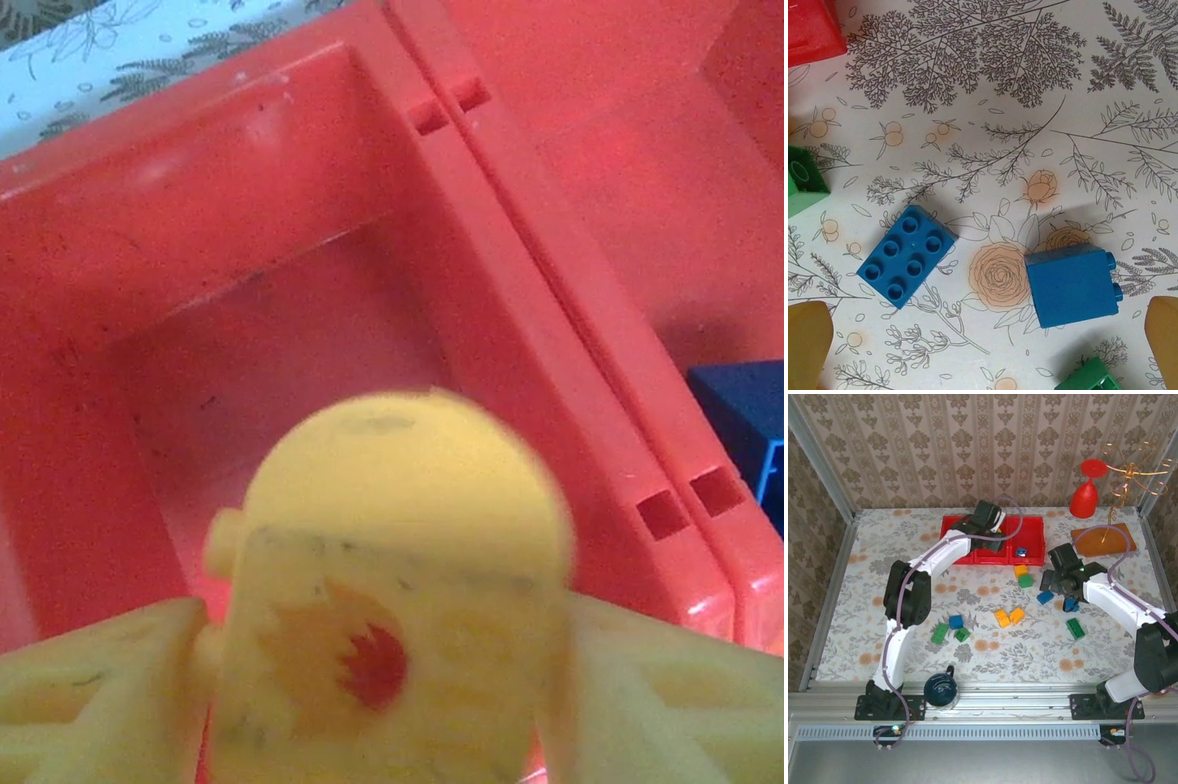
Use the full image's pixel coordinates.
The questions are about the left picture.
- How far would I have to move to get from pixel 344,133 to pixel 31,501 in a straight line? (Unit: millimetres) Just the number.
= 112
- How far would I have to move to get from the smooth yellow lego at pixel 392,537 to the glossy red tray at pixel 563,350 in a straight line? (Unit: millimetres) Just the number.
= 58
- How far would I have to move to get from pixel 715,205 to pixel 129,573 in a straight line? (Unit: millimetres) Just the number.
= 203
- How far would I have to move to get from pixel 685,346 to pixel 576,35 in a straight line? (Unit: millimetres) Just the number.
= 94
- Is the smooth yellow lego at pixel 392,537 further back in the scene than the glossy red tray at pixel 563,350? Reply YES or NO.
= NO
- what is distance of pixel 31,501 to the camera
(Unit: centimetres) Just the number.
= 12.4
